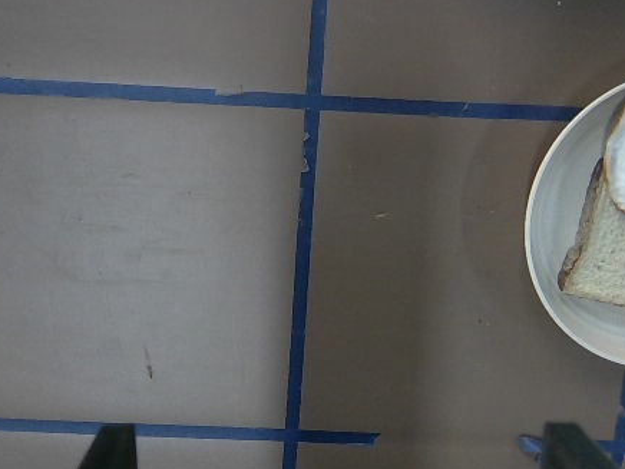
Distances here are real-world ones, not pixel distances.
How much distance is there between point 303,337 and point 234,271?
0.067 meters

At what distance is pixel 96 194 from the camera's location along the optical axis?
0.435m

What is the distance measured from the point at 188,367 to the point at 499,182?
248 mm

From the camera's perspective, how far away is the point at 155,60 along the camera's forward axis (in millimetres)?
418

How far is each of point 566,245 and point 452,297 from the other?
83mm

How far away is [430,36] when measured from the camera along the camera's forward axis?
1.396 feet

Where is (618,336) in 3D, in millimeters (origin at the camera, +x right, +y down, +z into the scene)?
(207, 69, 465)

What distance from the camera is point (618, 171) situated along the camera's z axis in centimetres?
42.7

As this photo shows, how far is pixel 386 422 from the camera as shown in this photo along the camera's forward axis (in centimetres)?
48.6

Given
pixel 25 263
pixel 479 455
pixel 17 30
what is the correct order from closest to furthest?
pixel 17 30 < pixel 25 263 < pixel 479 455

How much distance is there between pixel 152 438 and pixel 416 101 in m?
0.299

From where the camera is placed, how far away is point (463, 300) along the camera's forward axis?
0.468 metres

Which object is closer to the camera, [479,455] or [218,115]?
[218,115]

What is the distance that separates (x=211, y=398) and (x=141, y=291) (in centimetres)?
9.1

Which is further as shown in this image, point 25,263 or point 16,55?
point 25,263

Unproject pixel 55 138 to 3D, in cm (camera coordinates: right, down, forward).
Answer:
(-16.8, -6.3, 42.5)

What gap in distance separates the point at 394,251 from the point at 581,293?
12.4cm

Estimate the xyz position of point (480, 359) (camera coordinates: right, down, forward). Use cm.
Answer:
(11.8, 8.7, 47.9)

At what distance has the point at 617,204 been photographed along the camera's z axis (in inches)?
17.06

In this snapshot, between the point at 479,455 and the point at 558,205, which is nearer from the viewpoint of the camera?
the point at 558,205

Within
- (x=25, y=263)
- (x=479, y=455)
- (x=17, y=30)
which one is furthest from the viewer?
(x=479, y=455)

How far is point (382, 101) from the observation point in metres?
0.433

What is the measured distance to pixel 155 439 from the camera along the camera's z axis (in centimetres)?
47.8
